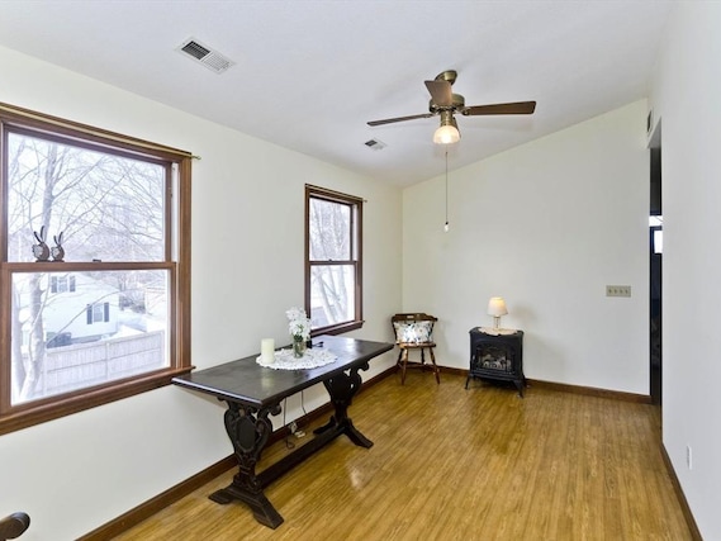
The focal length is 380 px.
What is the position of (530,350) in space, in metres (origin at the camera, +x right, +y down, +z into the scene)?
(2.05, 0.96, 4.51)

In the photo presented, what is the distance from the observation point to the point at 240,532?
2.18 m

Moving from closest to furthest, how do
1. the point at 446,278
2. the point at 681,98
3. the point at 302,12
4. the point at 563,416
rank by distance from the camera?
the point at 302,12 < the point at 681,98 < the point at 563,416 < the point at 446,278

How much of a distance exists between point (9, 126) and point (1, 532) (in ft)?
5.62

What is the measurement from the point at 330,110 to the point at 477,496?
9.44ft

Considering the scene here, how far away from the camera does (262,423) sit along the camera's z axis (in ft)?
7.52

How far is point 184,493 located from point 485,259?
390cm

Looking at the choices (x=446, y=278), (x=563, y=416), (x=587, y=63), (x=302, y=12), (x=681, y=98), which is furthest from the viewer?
(x=446, y=278)

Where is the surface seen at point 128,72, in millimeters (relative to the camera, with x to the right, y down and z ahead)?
(-1237, -1058, 2092)

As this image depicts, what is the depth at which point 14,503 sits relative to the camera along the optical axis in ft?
6.00

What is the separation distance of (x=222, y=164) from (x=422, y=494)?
8.75 feet

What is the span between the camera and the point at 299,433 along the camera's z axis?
11.0 feet

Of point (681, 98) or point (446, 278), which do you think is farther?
point (446, 278)

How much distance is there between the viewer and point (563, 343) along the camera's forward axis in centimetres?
432

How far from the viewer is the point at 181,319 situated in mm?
2553

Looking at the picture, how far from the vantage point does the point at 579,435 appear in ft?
10.6

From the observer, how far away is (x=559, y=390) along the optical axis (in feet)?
14.2

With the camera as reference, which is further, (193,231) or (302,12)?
(193,231)

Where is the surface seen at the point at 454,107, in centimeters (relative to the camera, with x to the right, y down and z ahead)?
(62, -107, 248)

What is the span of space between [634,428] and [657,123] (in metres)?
2.68

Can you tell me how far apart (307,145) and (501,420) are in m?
3.14

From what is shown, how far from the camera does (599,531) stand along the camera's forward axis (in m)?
2.09

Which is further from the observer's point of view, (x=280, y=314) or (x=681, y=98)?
(x=280, y=314)
